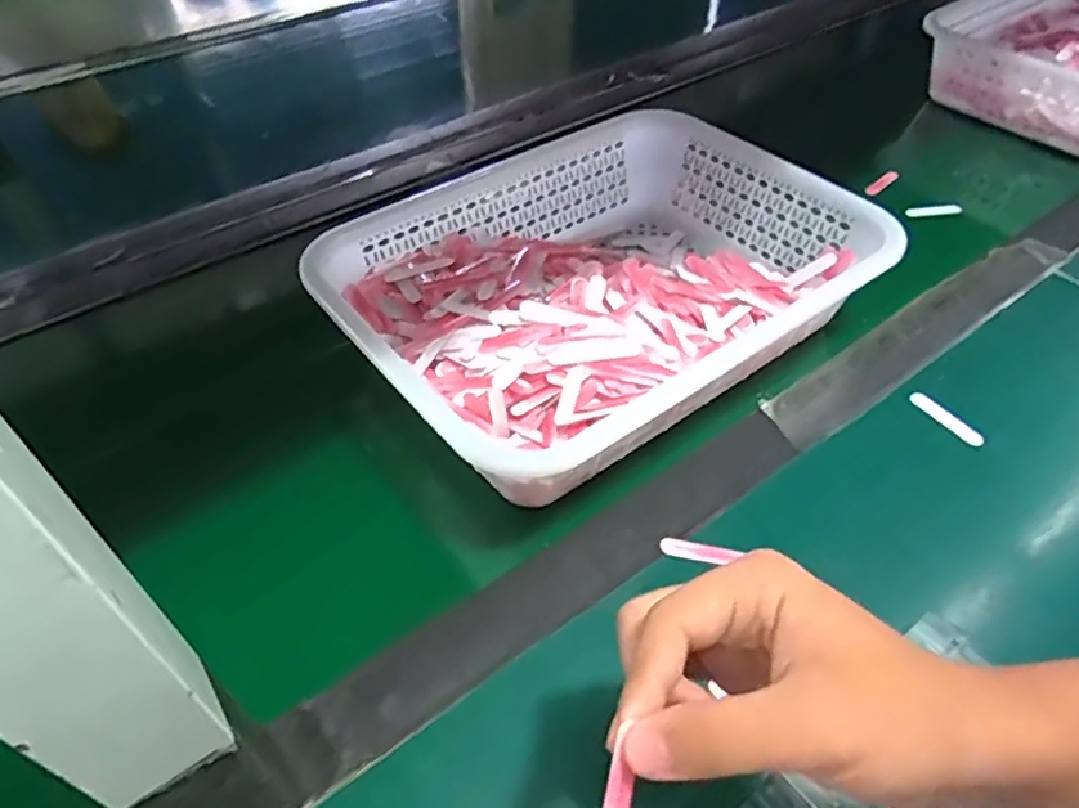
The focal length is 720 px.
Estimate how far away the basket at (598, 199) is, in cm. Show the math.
Opposite edges: (455, 451), (859, 194)
Physical size ≈ 34.5 cm
Size in pixels = √((859 − 455)² + (451 − 194)²) = 479 px
Depth = focal length × physical size ÷ size in pixels = 720 × 34.5 ÷ 479 = 51.9 cm
